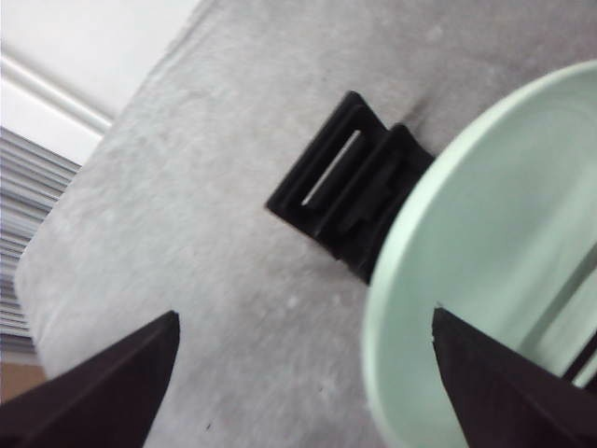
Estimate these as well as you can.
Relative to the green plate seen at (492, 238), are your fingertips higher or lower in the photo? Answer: Lower.
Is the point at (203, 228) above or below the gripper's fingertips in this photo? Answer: Above.
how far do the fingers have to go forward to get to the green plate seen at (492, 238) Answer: 74 millimetres.
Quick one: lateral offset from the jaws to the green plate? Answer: 85 millimetres to the right.
